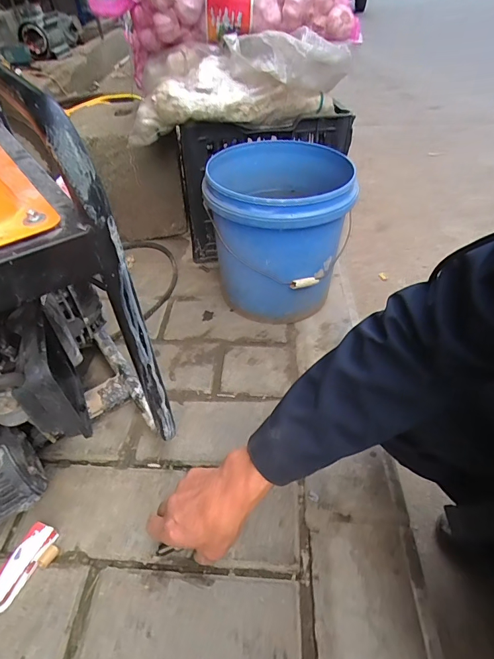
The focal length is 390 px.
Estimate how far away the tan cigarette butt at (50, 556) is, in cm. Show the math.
Edge pixels: (38, 567), (58, 547)
True size ≈ 3.3 cm
Size in pixels = sqrt((58 - 38)^2 + (567 - 547)^2) = 28 px
Depth = focal length * true size / size in pixels = 390 * 3.3 / 28 = 46.0 cm
